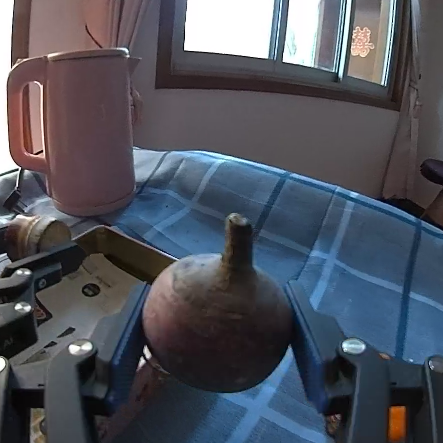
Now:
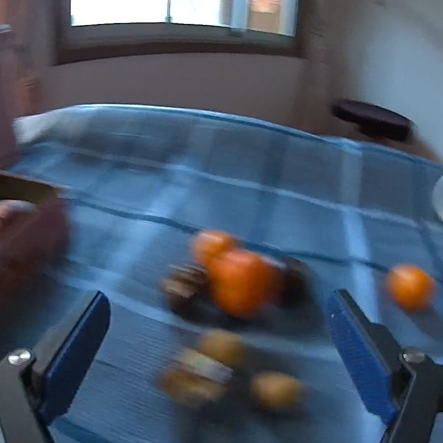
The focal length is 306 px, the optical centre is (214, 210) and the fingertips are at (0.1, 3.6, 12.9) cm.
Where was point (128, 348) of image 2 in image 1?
out of view
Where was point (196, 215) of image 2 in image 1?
[339, 315]
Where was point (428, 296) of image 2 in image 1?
out of view
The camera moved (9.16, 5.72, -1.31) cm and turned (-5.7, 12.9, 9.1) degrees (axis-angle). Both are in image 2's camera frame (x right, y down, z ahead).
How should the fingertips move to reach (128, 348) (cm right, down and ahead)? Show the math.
In image 1: out of view, so can't triangulate
Estimated depth: about 18.2 cm
Right of the camera: about -5.7 cm
Down from the camera: about 9.1 cm
Offset = (right, down, depth) - fingertips = (-5.7, 9.1, 18.2) - (0.1, 3.6, 12.9) = (-5.8, 5.5, 5.3) cm
Would closing now pinch that exact spot? no
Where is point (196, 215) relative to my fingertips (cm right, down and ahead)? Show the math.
In image 1: (339, 315)
Lens distortion: too large to triangulate
Estimated depth: about 31.5 cm
Right of the camera = (x - centre x) * depth / focal length = (196 - 214) * 31.5 / 306 = -1.9 cm
Down from the camera = (y - centre y) * depth / focal length = (215 - 210) * 31.5 / 306 = 0.5 cm
Offset = (right, down, depth) - fingertips = (-1.9, 0.5, 31.5) - (0.1, 3.6, 12.9) = (-2.0, -3.1, 18.6) cm
Would closing now pinch that exact spot? no
